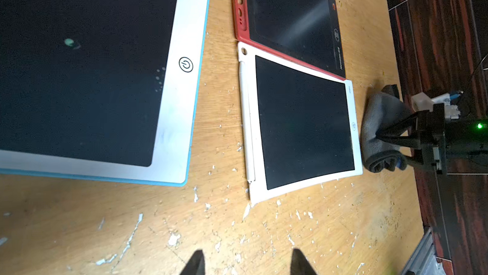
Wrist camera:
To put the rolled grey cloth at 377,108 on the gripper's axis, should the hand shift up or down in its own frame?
down
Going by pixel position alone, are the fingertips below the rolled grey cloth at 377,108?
yes
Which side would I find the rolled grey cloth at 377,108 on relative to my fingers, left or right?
right
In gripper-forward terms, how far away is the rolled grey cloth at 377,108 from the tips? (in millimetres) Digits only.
317
